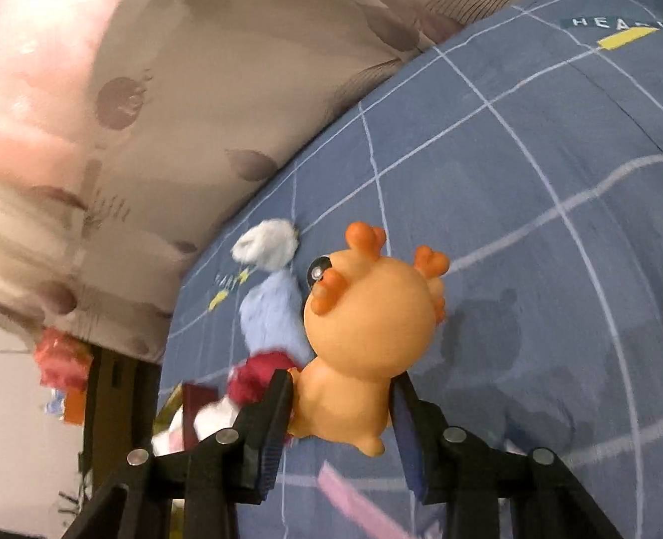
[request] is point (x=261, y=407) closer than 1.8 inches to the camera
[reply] No.
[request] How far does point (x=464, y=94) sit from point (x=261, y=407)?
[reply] 11.1 inches.
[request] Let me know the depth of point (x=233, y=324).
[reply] 15.2 inches.
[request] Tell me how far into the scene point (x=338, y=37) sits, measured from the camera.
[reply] 11.3 inches.
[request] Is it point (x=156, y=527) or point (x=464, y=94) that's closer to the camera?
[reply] Point (x=156, y=527).
